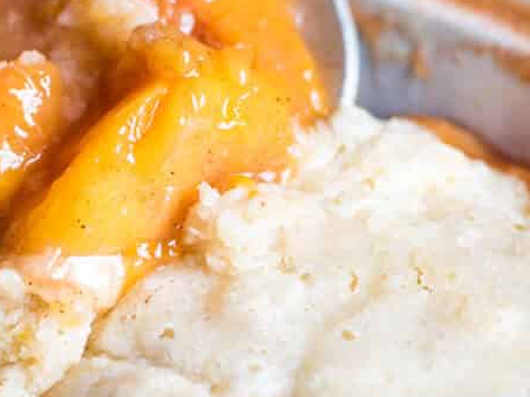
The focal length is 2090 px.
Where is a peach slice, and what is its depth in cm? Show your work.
Location: (161, 150)
Edges: (8, 253), (273, 70)
Span in pixels = sqrt((273 - 8)^2 + (253 - 70)^2) = 322 px
Physical span: about 3.9 cm
Distance from the camera = focal length * physical span / span in pixels = 2090 * 3.9 / 322 = 25.3 cm
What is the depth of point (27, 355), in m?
0.250
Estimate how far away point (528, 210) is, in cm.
27.0
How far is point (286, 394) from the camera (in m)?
0.243
